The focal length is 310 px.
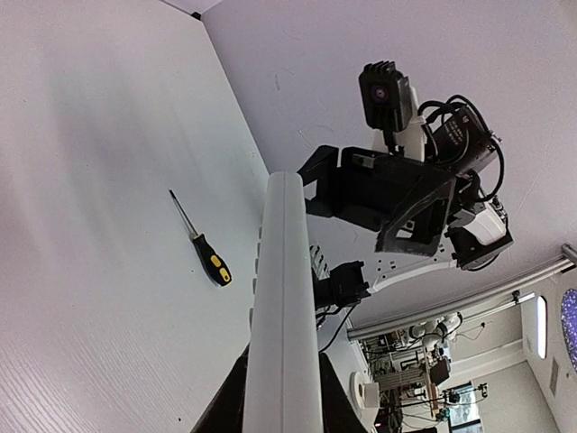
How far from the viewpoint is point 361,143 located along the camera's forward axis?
74.4cm

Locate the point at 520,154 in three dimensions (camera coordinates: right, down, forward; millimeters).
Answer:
(623, -146, 619)

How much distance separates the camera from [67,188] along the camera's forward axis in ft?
0.862

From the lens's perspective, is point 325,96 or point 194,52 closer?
point 194,52

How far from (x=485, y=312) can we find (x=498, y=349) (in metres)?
2.497

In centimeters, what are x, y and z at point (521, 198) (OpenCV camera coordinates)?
(64.4, -3.3, 64.5)

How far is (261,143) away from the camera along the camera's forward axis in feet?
2.676

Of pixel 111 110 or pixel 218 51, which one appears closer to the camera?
pixel 111 110

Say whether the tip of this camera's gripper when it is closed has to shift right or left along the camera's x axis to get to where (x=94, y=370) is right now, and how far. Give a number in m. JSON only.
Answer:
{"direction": "left", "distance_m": 0.171}

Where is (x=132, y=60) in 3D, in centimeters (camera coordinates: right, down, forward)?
(-23.9, -24.2, 41.6)

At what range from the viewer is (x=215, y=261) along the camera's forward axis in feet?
1.396

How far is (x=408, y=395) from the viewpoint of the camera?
268.4cm

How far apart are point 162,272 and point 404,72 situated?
2.255ft

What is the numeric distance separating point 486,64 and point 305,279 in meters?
0.813

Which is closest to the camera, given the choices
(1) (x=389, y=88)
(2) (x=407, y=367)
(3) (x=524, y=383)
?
(1) (x=389, y=88)

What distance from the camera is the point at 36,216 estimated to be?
0.222m

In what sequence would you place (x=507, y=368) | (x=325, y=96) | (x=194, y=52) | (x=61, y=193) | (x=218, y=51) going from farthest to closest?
(x=507, y=368), (x=218, y=51), (x=325, y=96), (x=194, y=52), (x=61, y=193)

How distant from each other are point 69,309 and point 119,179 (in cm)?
16.9

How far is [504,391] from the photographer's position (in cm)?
386.2

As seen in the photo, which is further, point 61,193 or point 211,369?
point 211,369

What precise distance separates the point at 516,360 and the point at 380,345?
423.8 centimetres

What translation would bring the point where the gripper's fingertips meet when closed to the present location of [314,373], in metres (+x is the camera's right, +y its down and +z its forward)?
(0.008, -0.016, -0.030)

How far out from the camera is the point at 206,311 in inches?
15.66

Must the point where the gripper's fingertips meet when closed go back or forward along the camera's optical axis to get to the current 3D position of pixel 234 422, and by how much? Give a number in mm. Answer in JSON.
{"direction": "back", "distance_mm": 35}

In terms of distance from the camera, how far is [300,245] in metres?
0.100

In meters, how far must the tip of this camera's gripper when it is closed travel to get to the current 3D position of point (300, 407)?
0.040
